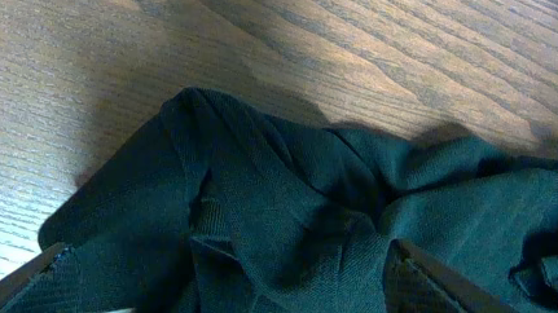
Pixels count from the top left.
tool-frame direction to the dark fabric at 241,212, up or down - down
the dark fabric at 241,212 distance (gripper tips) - 9.0 cm
